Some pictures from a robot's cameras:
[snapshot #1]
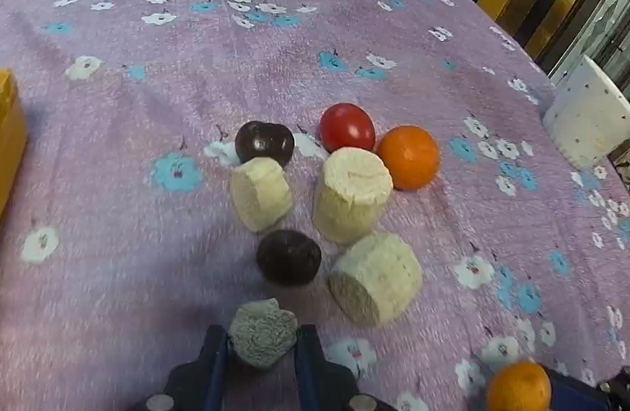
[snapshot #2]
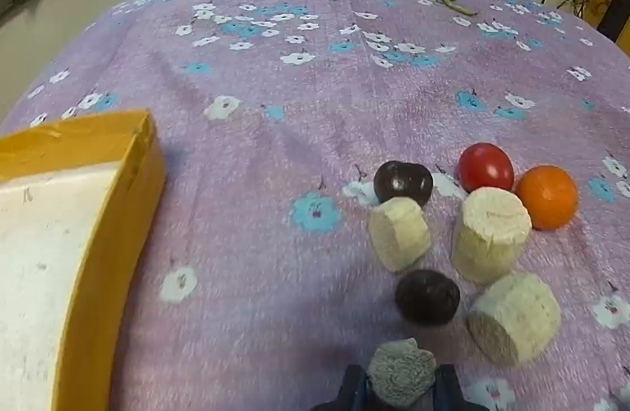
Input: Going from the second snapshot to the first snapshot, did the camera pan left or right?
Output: right
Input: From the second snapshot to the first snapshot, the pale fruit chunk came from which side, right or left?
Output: right
